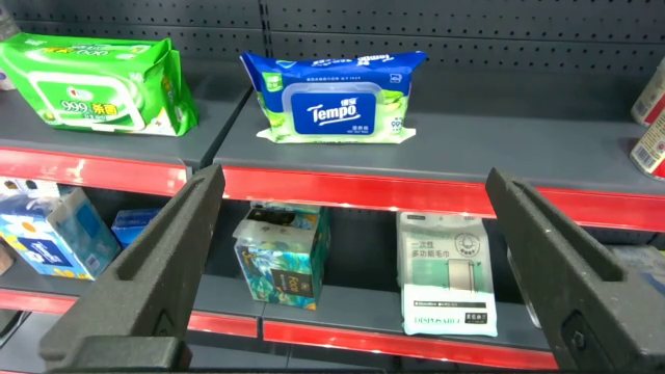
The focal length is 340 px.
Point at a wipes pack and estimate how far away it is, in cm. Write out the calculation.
Position in the image: (330, 100)
Endpoints: (258, 98), (409, 97)
Apparent size = sqrt((409 - 258)**2 + (98 - 97)**2) = 151 px
Actual size ~ 17.2 cm
Depth = focal length * actual size / apparent size = 340 * 17.2 / 151 = 38.7 cm
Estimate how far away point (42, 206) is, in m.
0.664
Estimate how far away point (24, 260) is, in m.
0.846
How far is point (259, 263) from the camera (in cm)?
58.7
